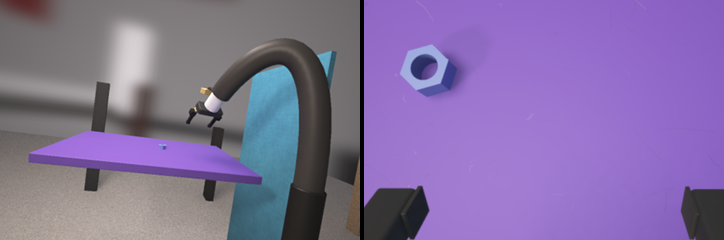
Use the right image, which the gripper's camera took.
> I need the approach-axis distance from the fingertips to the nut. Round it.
Approx. 7 inches
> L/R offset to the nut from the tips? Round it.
Left by 5 inches
